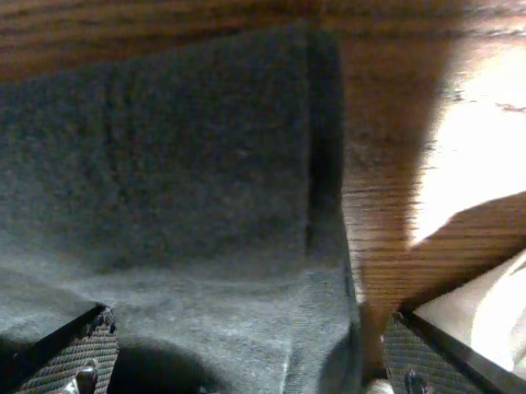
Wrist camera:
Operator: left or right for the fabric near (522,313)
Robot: Right
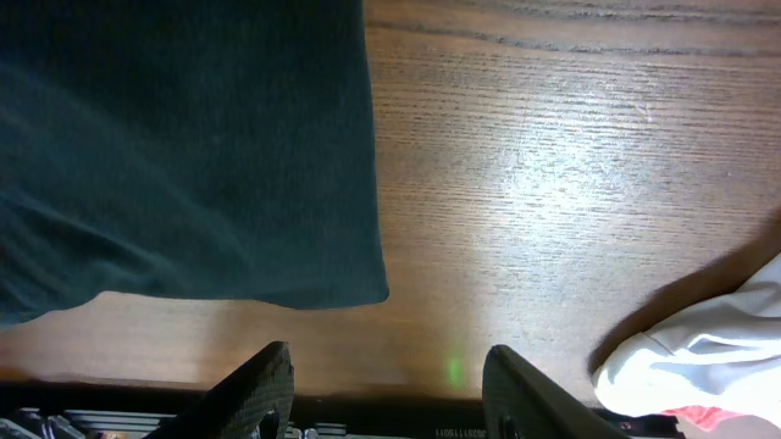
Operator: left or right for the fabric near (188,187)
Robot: Left
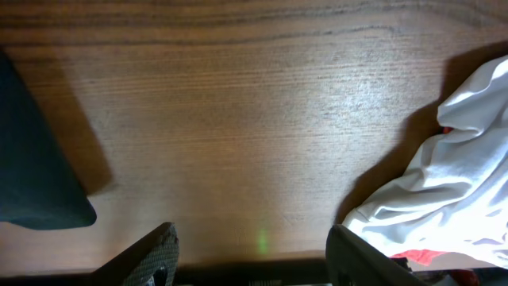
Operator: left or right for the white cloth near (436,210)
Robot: Right
